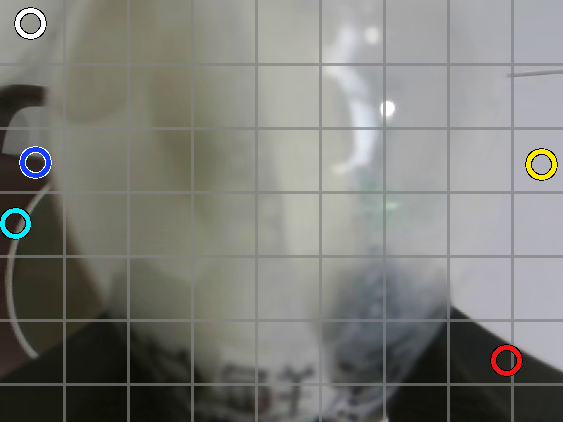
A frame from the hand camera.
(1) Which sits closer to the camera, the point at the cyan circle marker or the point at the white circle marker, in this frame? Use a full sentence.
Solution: In this photo, of the point at the cyan circle marker and the point at the white circle marker, the one closer to the camera is the point at the cyan circle marker.
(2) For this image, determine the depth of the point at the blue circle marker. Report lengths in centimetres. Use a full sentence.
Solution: The depth of the point at the blue circle marker is 14.6 cm.
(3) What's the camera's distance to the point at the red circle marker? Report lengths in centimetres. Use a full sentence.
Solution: Along the camera's viewing axis, the point at the red circle marker is 7.2 cm out.
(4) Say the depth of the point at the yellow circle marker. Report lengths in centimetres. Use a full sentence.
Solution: The point at the yellow circle marker lies at roughly 32.8 cm from the camera.
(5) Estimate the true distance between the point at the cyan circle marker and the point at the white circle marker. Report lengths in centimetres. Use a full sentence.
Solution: Between the point at the cyan circle marker and the point at the white circle marker, the distance is 14.9 cm.
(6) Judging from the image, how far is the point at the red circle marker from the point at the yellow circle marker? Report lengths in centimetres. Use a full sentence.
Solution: The point at the yellow circle marker lies at a distance from the point at the red circle marker of about 30.4 cm.
